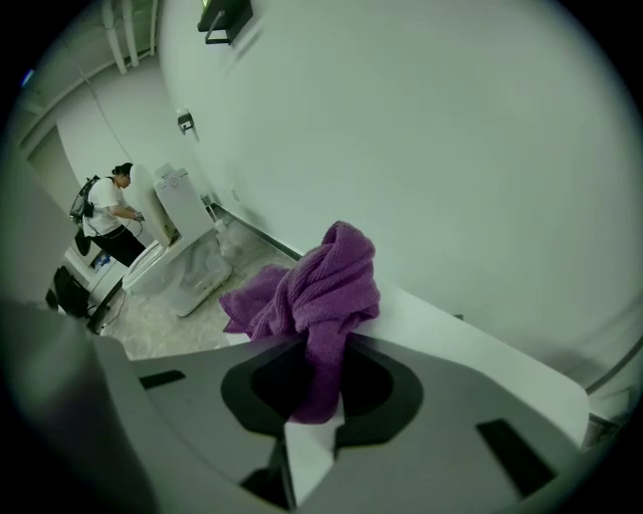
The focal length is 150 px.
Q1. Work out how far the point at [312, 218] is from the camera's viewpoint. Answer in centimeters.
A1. Roughly 55.4 centimeters.

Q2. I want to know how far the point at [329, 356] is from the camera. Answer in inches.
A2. The camera is 3.6 inches from the point at [329, 356].

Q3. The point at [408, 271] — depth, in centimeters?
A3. Around 40.3 centimeters.

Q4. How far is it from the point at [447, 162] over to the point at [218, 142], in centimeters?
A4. My estimate is 108.2 centimeters.

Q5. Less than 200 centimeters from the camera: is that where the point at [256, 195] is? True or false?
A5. True.

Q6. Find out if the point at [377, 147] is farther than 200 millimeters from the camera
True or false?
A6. True.

